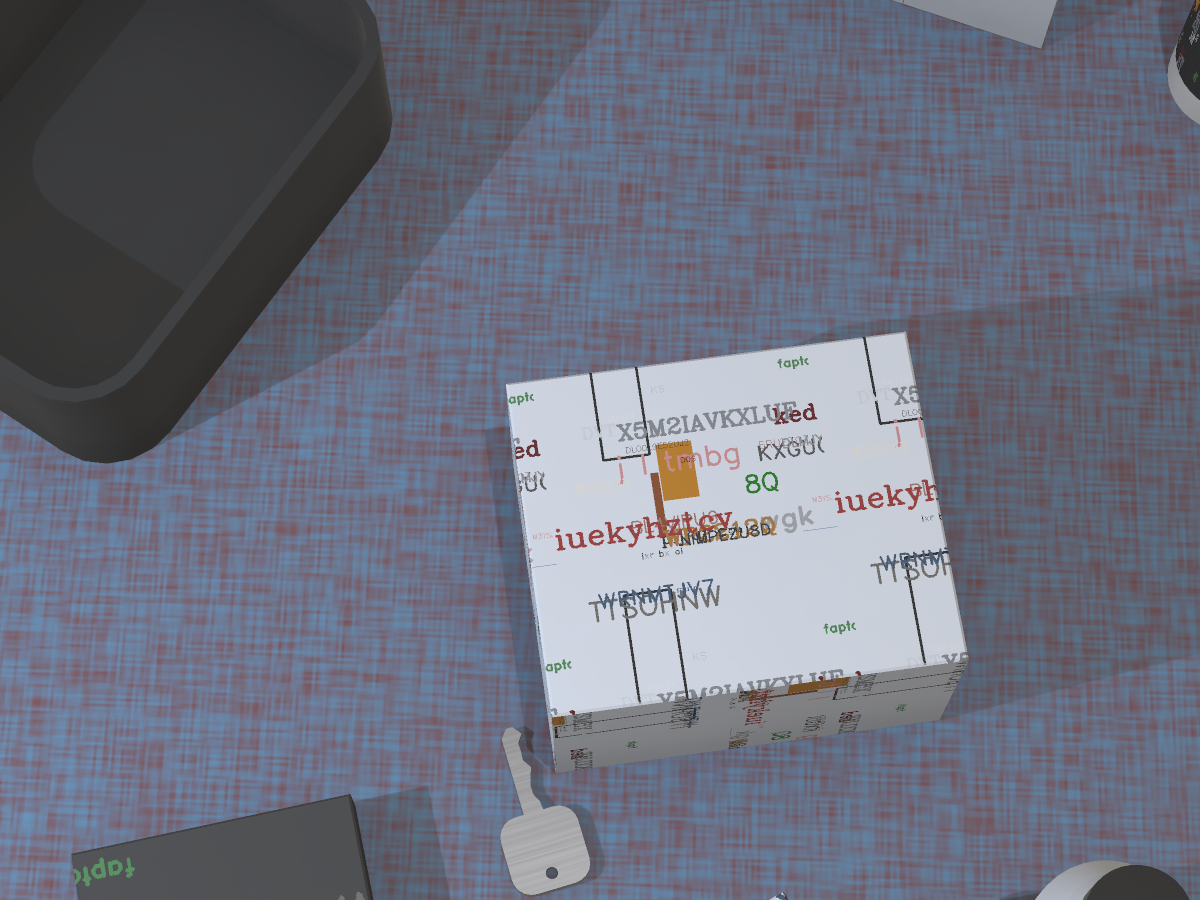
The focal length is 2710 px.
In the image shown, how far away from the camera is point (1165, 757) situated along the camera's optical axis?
2.936 ft

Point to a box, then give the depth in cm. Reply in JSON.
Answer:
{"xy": [734, 551], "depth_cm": 83.6}

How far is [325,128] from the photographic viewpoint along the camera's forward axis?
90.3cm

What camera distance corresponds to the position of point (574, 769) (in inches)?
35.07

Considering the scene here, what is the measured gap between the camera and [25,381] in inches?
34.39

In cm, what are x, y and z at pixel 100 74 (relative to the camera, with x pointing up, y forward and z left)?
(13.5, 97.4, 18.0)

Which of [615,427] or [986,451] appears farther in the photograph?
[986,451]

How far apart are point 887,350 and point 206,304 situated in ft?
0.737

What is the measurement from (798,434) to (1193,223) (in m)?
0.199

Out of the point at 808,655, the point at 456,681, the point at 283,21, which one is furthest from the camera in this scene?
the point at 283,21

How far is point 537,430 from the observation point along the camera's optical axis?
0.849 metres

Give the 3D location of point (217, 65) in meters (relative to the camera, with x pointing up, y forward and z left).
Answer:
(0.138, 0.976, 0.138)

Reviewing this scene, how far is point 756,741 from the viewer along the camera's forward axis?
890mm

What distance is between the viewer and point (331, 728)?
2.946ft

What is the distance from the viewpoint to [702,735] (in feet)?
2.856

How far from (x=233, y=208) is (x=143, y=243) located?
0.111 ft

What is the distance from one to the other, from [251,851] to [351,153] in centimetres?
24.3

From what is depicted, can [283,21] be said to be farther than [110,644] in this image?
Yes
